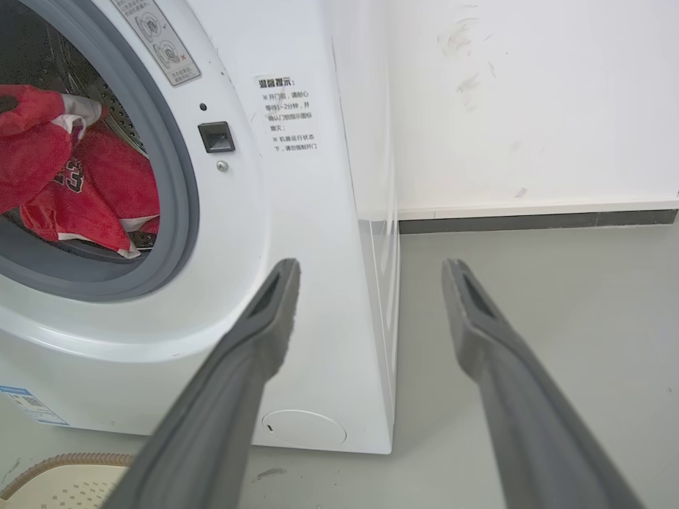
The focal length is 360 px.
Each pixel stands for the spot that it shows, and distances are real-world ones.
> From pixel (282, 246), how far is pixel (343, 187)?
77 mm
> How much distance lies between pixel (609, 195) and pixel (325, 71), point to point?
875 mm
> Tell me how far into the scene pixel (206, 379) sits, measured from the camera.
74 mm
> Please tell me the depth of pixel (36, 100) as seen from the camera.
306 mm
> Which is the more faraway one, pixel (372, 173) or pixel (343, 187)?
pixel (372, 173)
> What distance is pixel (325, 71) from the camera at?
214 mm
